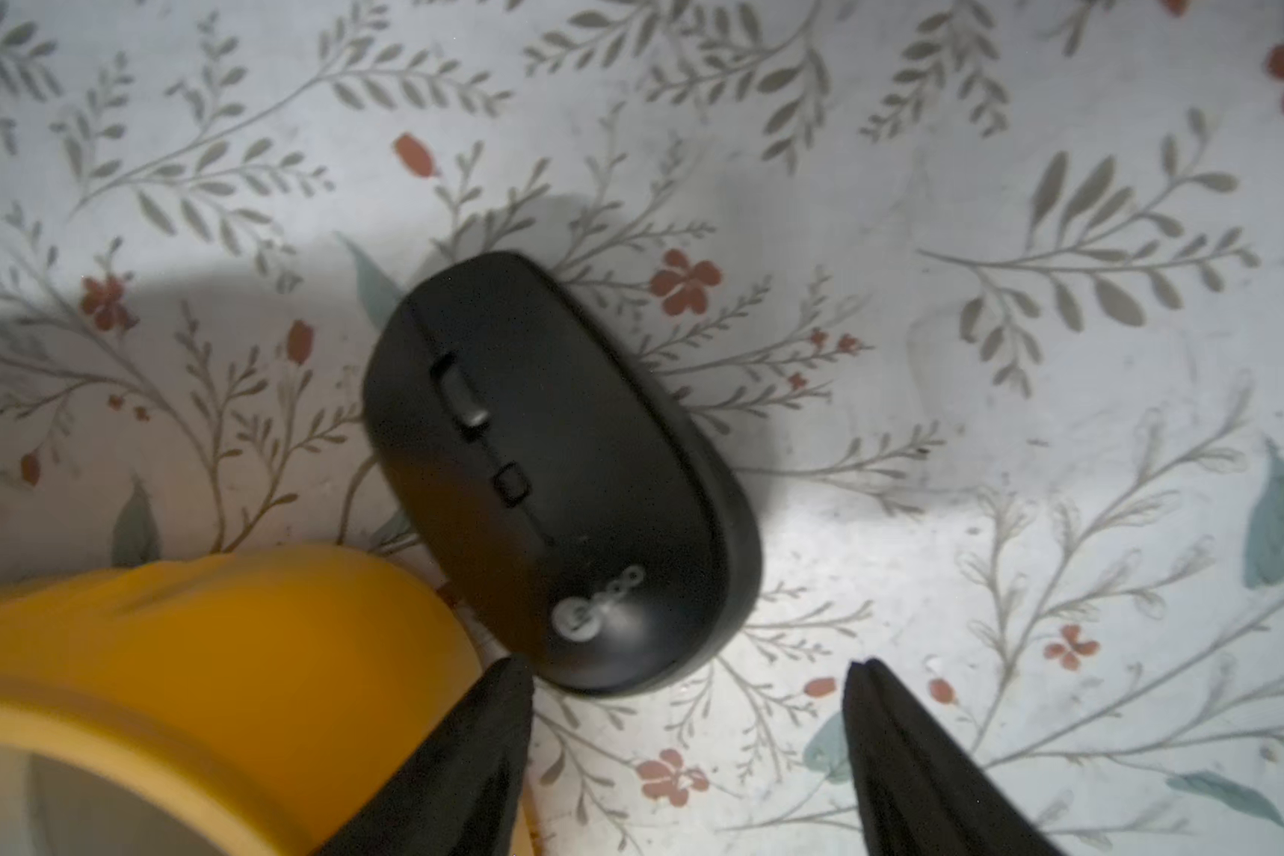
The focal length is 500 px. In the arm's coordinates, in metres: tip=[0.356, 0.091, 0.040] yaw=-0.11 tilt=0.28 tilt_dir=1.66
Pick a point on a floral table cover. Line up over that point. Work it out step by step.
Floral table cover: at (991, 228)
Where the gripper would land: (699, 649)
Error right in the picture ≈ 0.061 m
Error up in the picture ≈ 0.081 m
Picture right, in the arm's axes = (cos(yaw), sin(yaw)) = (cos(-0.11), sin(-0.11)) = (0.994, -0.110)
Picture up, in the arm's axes = (-sin(yaw), cos(yaw)) = (0.110, 0.994)
Move = error right × picture right + error up × picture up = 0.061 × (0.994, -0.110) + 0.081 × (0.110, 0.994) = (0.070, 0.074) m
Target = tip + move = (0.356, 0.091) + (0.070, 0.074) = (0.426, 0.165) m
Distance to move = √(0.070² + 0.074²) = 0.102 m
Lined up before moving (within 0.02 m)? 0.102 ≥ 0.02, so no
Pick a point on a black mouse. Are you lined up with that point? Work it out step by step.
Black mouse: at (582, 517)
Where the gripper would land: (699, 649)
Error right in the picture ≈ -0.025 m
Error up in the picture ≈ 0.025 m
Picture right, in the arm's axes = (cos(yaw), sin(yaw)) = (cos(-0.11), sin(-0.11)) = (0.994, -0.110)
Picture up, in the arm's axes = (-sin(yaw), cos(yaw)) = (0.110, 0.994)
Move = error right × picture right + error up × picture up = -0.025 × (0.994, -0.110) + 0.025 × (0.110, 0.994) = (-0.022, 0.028) m
Target = tip + move = (0.356, 0.091) + (-0.022, 0.028) = (0.334, 0.119) m
Distance to move = √((-0.022)² + 0.028²) = 0.036 m
Lined up (within 0.02 m)? 0.036 ≥ 0.02, so no
